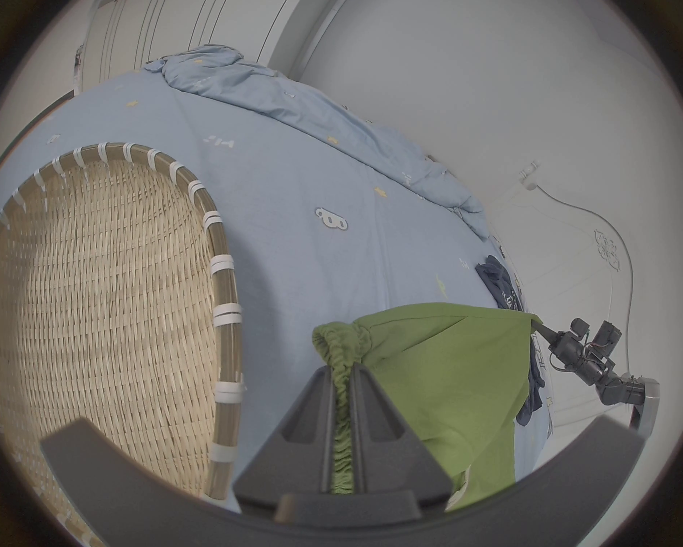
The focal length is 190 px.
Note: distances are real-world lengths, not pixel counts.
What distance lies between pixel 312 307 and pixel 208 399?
11.9cm

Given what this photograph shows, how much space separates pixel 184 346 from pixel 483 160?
201.7 centimetres

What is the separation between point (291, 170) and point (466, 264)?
498mm

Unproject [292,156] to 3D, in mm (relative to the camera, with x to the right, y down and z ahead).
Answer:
(-88, -211, 298)

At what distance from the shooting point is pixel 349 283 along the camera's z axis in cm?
22.2

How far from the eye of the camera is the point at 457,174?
141.2 cm

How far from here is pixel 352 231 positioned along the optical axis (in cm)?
27.3

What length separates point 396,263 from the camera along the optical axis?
0.950 ft

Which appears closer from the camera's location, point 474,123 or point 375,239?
point 375,239

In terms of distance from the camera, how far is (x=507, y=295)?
22.74 inches

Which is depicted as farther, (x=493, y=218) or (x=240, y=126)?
(x=493, y=218)

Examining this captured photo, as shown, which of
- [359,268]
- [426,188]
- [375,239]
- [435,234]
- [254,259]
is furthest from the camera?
[426,188]

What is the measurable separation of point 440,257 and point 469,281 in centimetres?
12.8

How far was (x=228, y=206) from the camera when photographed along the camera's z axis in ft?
0.609

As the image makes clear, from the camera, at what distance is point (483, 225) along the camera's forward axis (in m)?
0.726

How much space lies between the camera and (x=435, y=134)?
1.155m

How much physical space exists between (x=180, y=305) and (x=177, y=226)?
60mm

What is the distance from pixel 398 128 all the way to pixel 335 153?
1.193 metres

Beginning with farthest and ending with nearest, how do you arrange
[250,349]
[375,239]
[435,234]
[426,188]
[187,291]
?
[426,188]
[435,234]
[375,239]
[250,349]
[187,291]

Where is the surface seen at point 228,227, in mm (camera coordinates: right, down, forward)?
(-117, -47, 174)

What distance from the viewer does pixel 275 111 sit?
33.3 centimetres

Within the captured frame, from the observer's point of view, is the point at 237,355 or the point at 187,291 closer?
the point at 237,355

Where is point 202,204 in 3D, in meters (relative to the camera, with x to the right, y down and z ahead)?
(-0.082, -0.041, 0.091)
